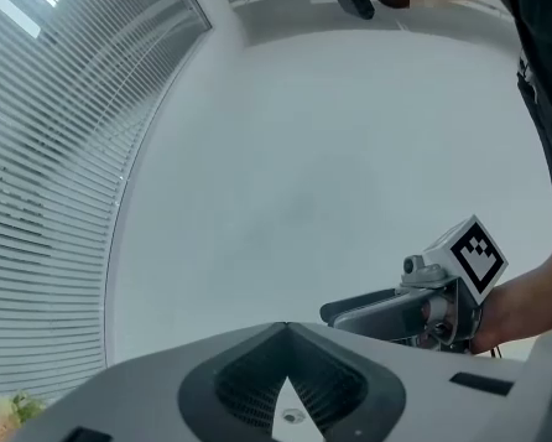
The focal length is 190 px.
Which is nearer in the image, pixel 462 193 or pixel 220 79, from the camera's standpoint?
pixel 462 193

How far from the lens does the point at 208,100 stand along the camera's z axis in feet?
2.40

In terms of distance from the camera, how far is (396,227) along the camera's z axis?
0.45 metres

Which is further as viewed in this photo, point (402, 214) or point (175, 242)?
point (175, 242)

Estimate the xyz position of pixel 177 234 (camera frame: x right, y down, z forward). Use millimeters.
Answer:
(-337, 44, 604)

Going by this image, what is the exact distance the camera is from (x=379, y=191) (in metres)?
0.48

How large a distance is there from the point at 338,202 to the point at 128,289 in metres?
0.72

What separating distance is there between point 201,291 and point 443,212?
77.4 centimetres

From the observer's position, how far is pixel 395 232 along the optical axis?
1.469ft

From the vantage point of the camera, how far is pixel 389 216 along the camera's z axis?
0.46 metres

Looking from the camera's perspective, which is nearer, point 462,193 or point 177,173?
point 462,193

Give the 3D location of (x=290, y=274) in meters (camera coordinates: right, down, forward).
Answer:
(0.038, 0.147, 0.498)

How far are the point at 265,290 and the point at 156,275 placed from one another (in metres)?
0.39

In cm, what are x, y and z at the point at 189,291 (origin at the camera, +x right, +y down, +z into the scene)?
(-27.9, 22.3, 55.3)

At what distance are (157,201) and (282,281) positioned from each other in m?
0.54

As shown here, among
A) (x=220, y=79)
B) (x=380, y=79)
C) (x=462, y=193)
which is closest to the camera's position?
(x=462, y=193)

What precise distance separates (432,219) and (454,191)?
0.13 metres

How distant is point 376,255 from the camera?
44.9 cm

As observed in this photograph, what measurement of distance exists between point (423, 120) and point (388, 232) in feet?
1.41

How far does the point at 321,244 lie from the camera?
1.624ft

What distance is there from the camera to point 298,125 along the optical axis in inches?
23.31

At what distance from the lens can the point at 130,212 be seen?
21.66 inches

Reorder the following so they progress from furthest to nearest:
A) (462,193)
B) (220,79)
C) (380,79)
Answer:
(220,79), (380,79), (462,193)
